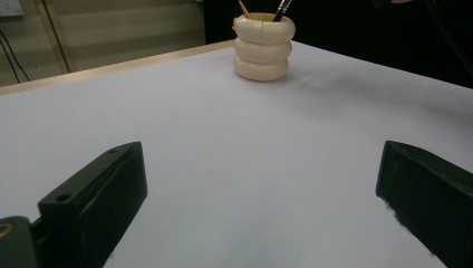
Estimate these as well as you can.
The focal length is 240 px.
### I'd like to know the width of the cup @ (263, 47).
Roughly 0.097 m.

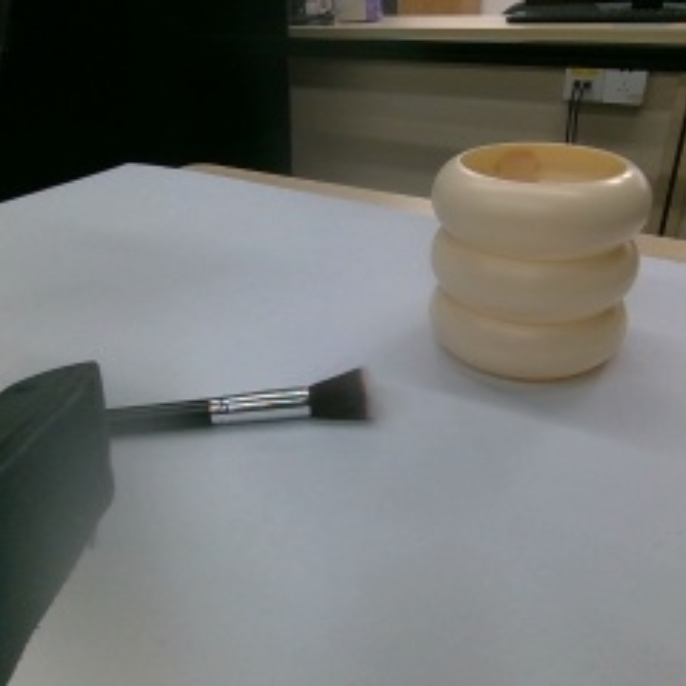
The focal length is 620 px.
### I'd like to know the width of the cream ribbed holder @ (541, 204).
Roughly 0.097 m.

